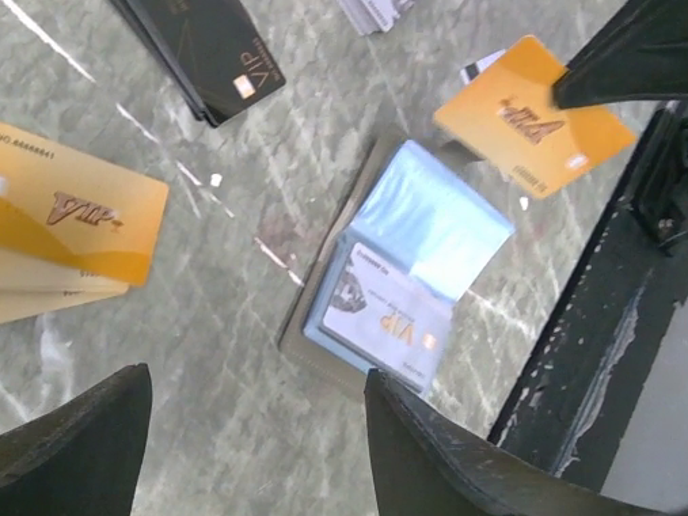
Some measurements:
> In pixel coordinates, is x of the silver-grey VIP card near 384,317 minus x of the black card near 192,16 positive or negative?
positive
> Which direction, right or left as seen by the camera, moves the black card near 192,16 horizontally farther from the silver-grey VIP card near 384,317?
left
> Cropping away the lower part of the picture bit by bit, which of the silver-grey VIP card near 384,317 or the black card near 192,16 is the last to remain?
the black card
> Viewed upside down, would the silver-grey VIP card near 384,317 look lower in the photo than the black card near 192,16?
no
